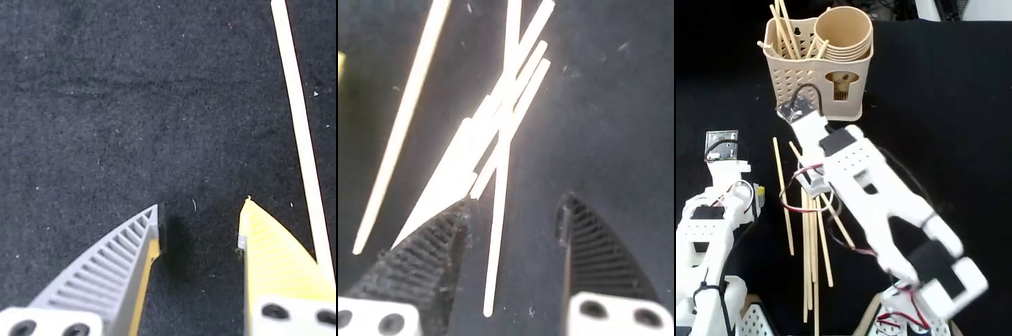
Q: Guess how far the outlying stick located at x=303, y=139 is from the lens. (in centimetres) Leave out the unit.
A: 13.8
Q: How far is point x=144, y=184 from where the picture was taken? (in centimetres) Leave out the unit.
A: 13.9
Q: How far is point x=144, y=184 to the outlying stick located at x=303, y=139? (in centimetres) Leave out the unit.
A: 7.4
Q: Estimate the true distance between point x=108, y=197 and point x=36, y=190. (in centimetres) Leave out the unit.
A: 3.1
